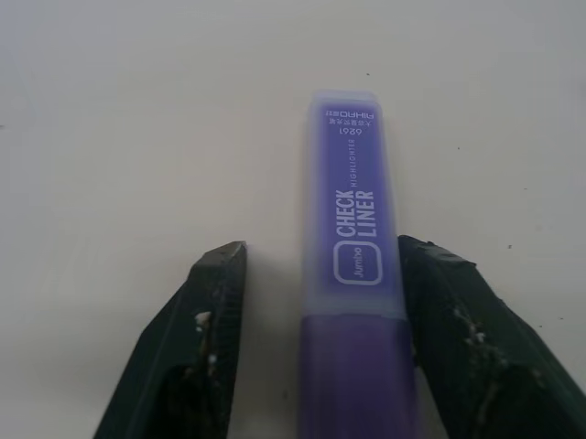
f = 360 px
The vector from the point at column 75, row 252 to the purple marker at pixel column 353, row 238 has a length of 8.1 centimetres.
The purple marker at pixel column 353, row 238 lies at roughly 9.0 centimetres from the camera.
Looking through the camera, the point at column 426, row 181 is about 12.5 centimetres away.
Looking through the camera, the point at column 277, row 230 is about 11.2 centimetres away.
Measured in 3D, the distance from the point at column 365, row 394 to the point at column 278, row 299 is 3.4 centimetres.
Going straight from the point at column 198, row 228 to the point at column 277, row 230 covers 2.4 centimetres.
